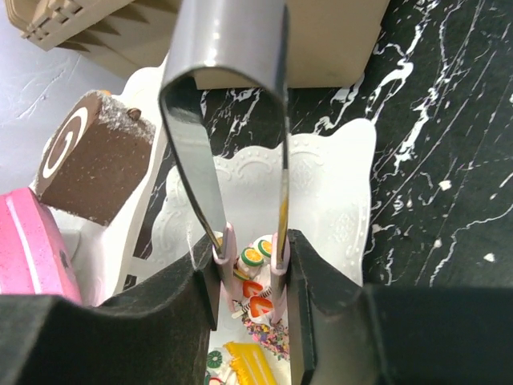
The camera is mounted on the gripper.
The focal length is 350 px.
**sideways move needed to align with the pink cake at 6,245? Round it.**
left by 10 cm

